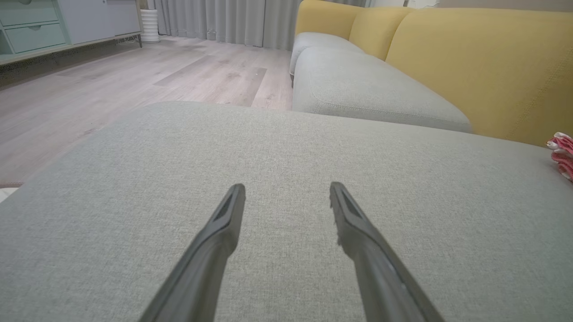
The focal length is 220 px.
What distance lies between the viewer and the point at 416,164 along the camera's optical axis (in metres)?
0.32

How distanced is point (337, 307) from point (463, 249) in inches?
5.79

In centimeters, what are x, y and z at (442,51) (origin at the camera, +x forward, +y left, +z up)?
(94.8, -69.6, 53.6)

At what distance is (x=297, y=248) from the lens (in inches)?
7.72

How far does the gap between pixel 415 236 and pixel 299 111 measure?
0.60 meters

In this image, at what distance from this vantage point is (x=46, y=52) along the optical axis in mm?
1445

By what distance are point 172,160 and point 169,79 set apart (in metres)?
1.74

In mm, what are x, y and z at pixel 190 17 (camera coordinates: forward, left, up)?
(3247, 1455, 2335)

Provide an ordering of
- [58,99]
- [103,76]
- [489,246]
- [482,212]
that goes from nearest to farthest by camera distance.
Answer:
[489,246] < [482,212] < [58,99] < [103,76]

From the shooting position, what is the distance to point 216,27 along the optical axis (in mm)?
3322

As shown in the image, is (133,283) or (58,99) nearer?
(133,283)

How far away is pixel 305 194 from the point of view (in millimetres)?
247

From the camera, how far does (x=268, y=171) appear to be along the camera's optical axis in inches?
10.73

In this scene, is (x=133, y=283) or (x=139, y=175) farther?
(x=139, y=175)

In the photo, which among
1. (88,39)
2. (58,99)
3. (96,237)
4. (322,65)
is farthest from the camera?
(88,39)

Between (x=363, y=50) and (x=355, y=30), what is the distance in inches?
22.17

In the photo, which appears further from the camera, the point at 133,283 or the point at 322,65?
the point at 322,65

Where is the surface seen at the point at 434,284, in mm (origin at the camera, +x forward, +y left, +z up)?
(185, -129, -99)

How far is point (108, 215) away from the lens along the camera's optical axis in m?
0.20

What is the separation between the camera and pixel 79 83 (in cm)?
143.0

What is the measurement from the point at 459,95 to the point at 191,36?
3839mm

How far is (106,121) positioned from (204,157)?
3.740 feet

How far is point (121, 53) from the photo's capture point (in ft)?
7.15
